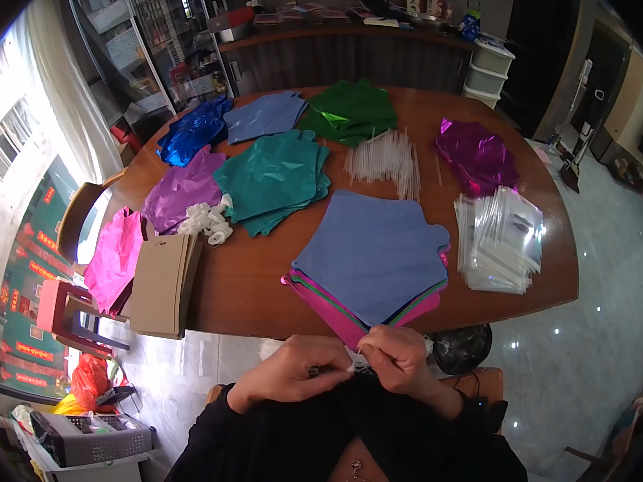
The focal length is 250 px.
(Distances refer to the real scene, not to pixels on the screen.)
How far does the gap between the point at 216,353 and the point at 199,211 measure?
0.946m

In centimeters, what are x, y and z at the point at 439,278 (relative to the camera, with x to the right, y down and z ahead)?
(19.4, 6.1, 37.0)

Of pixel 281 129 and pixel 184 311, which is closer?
pixel 184 311

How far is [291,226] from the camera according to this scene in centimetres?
44.2

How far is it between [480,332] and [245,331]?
34.79 inches

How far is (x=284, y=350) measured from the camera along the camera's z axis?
232mm

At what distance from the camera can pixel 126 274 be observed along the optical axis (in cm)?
40.1

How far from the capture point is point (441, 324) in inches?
13.39

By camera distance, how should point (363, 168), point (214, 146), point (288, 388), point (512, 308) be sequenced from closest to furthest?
point (288, 388) < point (512, 308) < point (363, 168) < point (214, 146)

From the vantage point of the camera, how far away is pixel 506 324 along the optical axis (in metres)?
1.002

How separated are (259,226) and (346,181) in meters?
0.190

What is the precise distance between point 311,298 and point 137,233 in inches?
16.66

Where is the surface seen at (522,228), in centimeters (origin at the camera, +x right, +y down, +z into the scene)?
(43.8, -3.0, 40.3)

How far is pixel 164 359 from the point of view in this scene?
3.436 feet

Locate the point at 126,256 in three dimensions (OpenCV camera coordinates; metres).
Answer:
(-0.434, 0.032, 0.423)

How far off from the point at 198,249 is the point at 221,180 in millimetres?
164

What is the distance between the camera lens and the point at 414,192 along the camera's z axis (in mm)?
457

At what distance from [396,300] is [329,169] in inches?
11.55

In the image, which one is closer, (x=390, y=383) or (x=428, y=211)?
(x=390, y=383)

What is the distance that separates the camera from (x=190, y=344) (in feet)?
3.515

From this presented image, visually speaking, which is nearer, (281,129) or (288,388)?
(288,388)

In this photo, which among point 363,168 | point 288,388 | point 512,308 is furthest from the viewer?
point 363,168

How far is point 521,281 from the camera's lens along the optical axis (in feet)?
1.153
